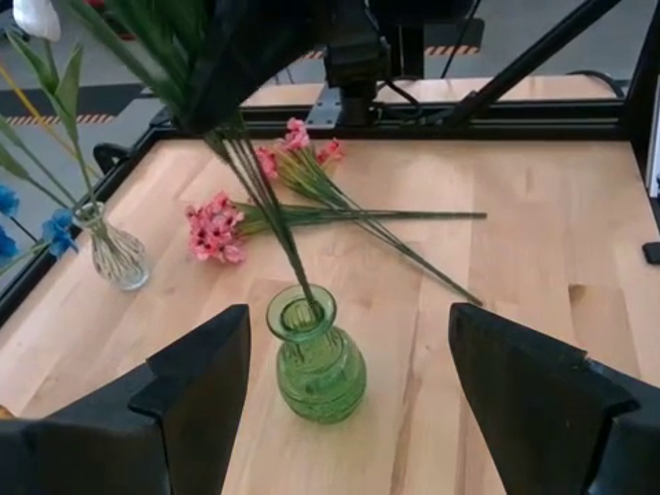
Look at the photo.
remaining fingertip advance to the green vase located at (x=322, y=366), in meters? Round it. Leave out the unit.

0.19

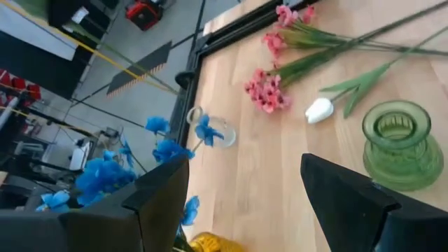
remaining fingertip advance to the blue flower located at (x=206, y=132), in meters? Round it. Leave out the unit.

0.12

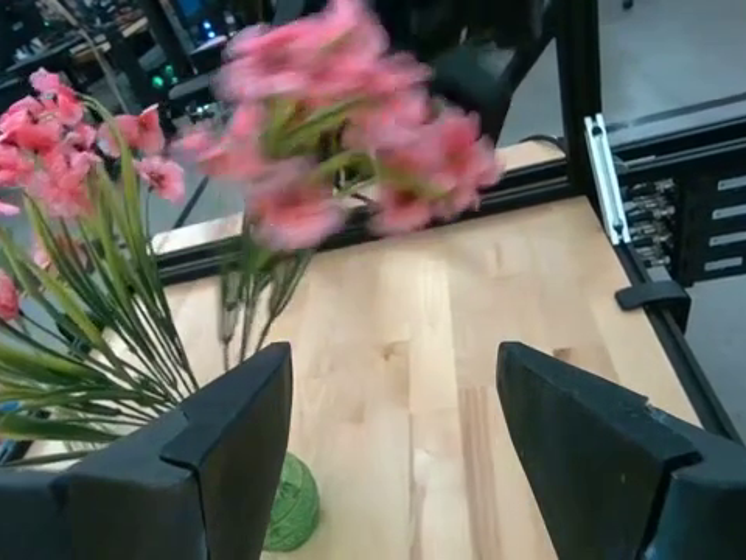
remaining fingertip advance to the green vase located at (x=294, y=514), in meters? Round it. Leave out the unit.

0.21

